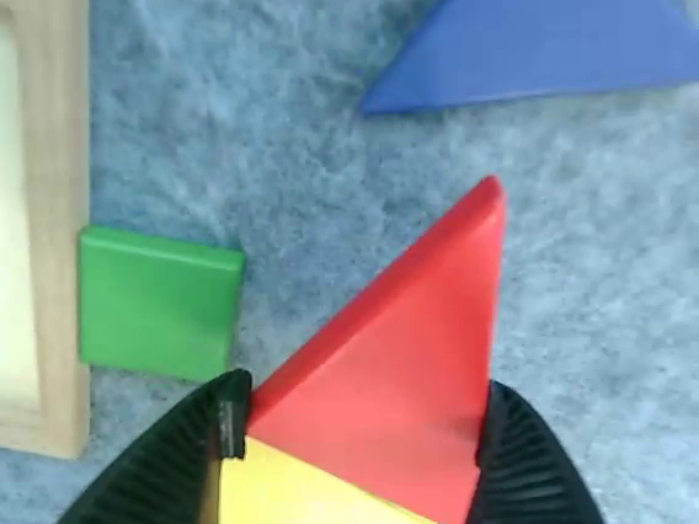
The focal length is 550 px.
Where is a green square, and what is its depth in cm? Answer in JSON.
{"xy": [159, 304], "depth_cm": 12.6}
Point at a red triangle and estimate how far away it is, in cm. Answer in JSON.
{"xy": [404, 361], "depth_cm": 10.3}
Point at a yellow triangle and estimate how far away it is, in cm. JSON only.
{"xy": [305, 500], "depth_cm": 15.6}
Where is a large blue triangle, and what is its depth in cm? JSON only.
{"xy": [539, 46], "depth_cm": 9.5}
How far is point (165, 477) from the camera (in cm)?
8.9
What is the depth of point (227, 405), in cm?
10.6
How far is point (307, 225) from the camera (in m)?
0.123
